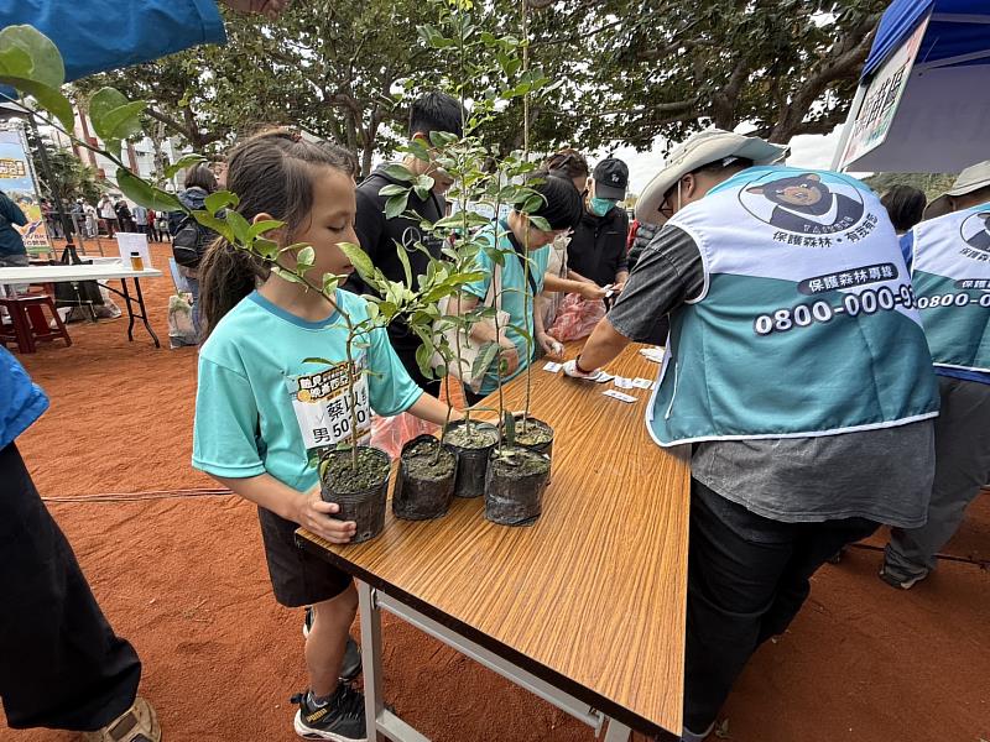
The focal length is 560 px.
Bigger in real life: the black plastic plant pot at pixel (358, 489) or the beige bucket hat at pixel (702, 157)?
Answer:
The beige bucket hat
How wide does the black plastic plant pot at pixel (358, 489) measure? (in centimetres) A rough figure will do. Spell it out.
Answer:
Twelve centimetres
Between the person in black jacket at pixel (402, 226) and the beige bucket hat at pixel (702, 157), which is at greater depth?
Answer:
The person in black jacket
